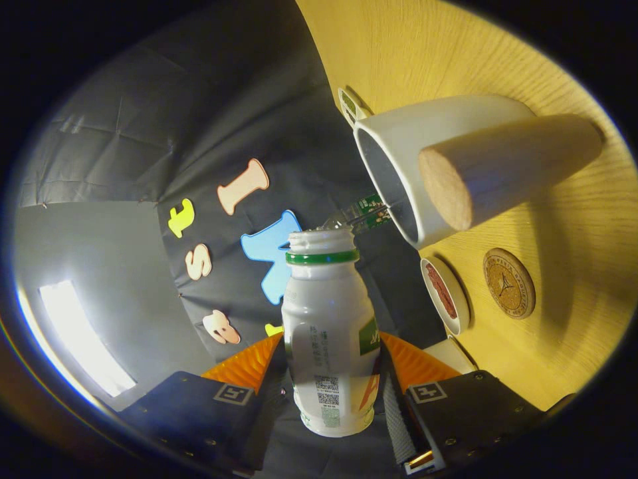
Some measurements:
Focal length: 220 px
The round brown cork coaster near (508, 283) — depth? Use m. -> 0.125 metres
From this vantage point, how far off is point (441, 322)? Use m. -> 0.643 metres
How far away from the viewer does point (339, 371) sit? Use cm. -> 9.0 centimetres
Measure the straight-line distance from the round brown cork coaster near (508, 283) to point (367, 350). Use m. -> 0.136 metres
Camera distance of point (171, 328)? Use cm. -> 118.2 centimetres
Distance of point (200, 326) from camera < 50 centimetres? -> No
